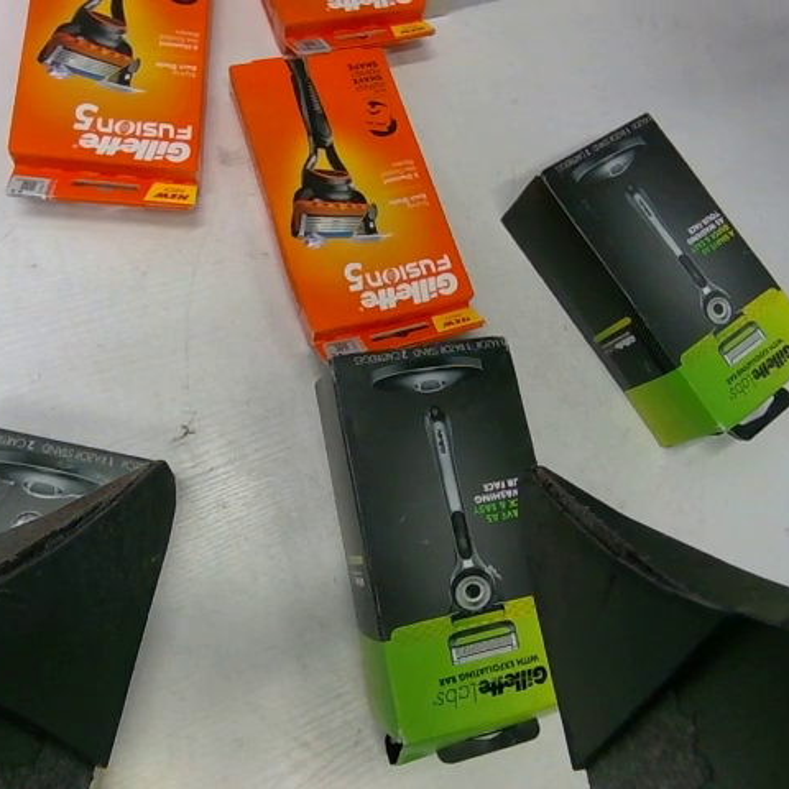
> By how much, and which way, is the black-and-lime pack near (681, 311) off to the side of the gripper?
18.0 cm right
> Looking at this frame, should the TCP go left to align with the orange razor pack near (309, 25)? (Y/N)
Y
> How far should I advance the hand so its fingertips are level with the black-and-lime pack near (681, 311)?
19.4 cm
